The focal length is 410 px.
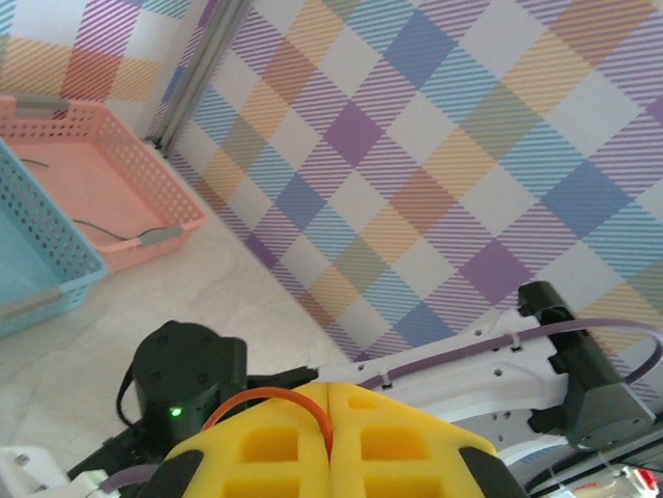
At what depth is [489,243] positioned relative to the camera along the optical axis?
2.259 ft

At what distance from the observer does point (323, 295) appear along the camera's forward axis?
33.63 inches

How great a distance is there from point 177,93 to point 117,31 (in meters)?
0.20

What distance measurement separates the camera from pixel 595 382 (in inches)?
10.10

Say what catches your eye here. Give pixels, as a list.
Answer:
- red-orange cable (274, 393)

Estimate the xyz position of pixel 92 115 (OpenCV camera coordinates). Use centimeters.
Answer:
(-40.2, -23.2, 69.6)

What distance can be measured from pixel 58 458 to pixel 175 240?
328mm

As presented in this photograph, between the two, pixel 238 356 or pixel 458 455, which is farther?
pixel 238 356

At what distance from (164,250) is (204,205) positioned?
0.664 feet

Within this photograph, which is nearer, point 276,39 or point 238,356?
point 238,356

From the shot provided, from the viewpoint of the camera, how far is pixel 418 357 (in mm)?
310

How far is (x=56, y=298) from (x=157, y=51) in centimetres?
51.7

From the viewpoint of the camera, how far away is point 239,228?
907mm

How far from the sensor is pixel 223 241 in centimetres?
78.7

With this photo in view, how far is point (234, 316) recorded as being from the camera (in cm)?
67.2

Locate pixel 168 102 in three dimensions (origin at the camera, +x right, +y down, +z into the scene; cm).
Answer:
(-33.2, -31.3, 85.4)

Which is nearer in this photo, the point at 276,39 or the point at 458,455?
the point at 458,455

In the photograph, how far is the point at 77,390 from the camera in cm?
45.1
